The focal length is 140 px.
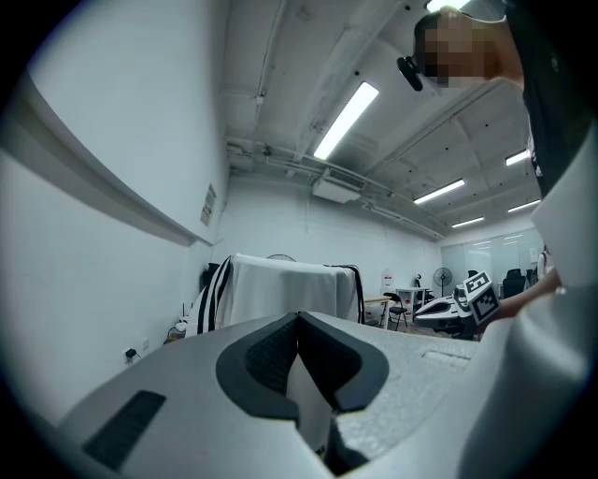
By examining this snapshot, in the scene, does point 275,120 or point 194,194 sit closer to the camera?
point 194,194

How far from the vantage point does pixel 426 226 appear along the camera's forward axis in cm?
433.0

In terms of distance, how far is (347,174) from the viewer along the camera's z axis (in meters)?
2.584

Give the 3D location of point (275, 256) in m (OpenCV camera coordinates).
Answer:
(-0.425, 0.284, 2.429)

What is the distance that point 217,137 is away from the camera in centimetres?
150.7

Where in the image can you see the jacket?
(284, 289)

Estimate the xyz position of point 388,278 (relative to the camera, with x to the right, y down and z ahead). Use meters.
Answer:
(2.525, 1.077, 3.570)

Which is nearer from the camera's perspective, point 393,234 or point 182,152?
point 182,152

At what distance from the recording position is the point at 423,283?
14.076ft

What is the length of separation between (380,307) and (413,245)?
2940 mm

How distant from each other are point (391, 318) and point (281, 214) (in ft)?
12.007

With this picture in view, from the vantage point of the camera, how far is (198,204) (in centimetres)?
147.1

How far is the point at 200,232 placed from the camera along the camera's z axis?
64.97 inches

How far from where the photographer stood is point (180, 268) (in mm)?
1422

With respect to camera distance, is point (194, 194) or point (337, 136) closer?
point (194, 194)

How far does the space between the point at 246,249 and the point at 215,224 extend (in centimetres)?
72.2

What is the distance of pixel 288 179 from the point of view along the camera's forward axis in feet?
10.023

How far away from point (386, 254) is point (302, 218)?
8.951ft
